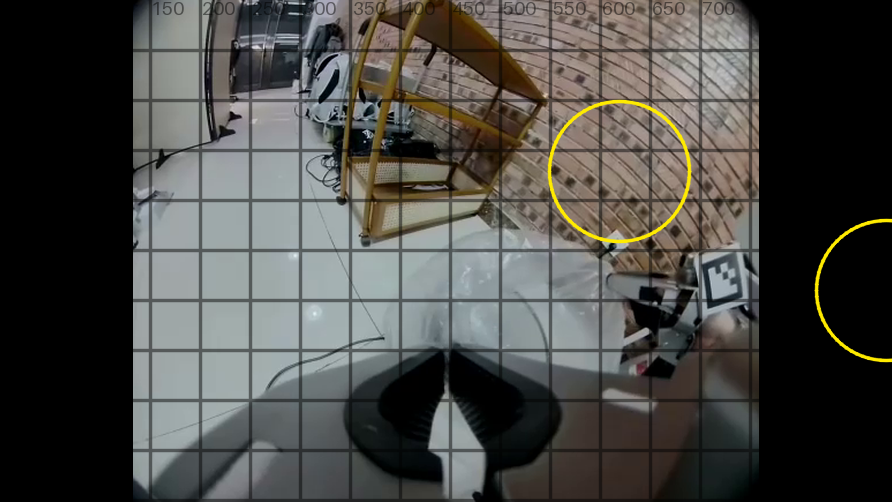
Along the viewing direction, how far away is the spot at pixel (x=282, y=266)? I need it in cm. 39 centimetres.
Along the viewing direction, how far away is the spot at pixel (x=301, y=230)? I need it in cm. 49 centimetres.
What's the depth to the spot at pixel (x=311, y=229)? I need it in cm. 51 centimetres.
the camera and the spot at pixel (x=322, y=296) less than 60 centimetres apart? Yes.
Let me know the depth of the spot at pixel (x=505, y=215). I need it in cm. 90 centimetres.
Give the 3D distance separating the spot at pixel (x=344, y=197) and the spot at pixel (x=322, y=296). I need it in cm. 41 centimetres.
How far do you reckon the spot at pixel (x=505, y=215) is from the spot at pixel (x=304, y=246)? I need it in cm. 90 centimetres.
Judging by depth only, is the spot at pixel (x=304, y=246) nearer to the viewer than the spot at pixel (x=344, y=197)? Yes.
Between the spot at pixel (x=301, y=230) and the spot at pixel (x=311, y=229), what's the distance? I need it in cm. 3 centimetres.
